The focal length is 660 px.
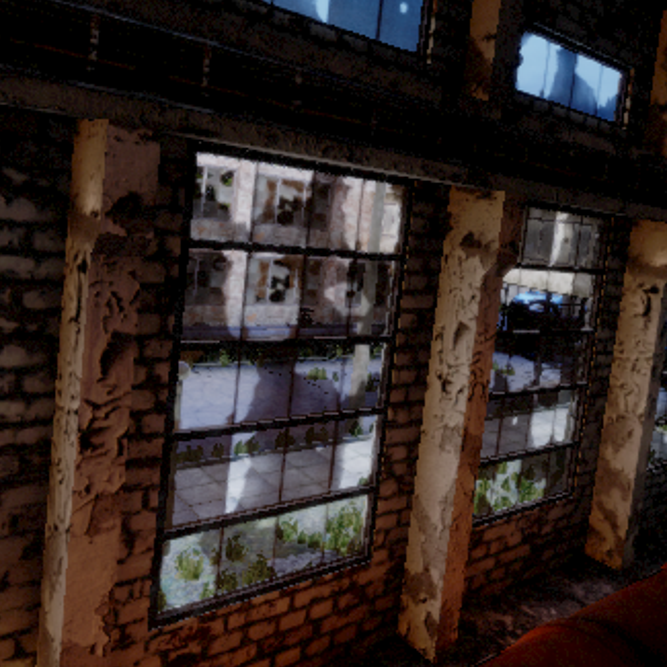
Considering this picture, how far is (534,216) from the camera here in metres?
22.9

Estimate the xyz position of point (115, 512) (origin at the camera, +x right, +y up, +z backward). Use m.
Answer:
(-1.80, -1.52, -6.34)

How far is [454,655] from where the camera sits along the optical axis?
927 cm

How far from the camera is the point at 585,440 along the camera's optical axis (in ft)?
37.7

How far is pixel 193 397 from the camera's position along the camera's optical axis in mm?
22309

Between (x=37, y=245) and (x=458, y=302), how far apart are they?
4.76 metres

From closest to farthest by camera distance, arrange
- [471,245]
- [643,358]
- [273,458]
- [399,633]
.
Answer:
[471,245]
[399,633]
[643,358]
[273,458]

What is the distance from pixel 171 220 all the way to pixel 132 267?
105 centimetres

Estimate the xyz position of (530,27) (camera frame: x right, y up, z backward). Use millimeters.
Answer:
(2866, 4451, -8845)

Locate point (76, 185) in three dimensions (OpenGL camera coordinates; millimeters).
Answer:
(-2137, 1312, -6113)

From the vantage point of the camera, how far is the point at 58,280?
21.1ft

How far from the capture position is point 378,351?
30660 mm

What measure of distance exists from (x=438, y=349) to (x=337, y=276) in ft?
74.1

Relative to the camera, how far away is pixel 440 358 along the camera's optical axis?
8.84 m

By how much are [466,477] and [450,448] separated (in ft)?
1.47

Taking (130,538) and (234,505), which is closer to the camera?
(130,538)

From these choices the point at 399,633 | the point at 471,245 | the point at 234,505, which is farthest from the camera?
the point at 234,505

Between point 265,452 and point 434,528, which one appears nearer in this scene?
point 434,528

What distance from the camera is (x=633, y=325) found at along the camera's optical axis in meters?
11.1

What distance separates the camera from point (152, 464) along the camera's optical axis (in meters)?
7.29

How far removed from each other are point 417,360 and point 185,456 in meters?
9.57

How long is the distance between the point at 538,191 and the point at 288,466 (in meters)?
10.9

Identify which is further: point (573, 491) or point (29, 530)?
point (573, 491)
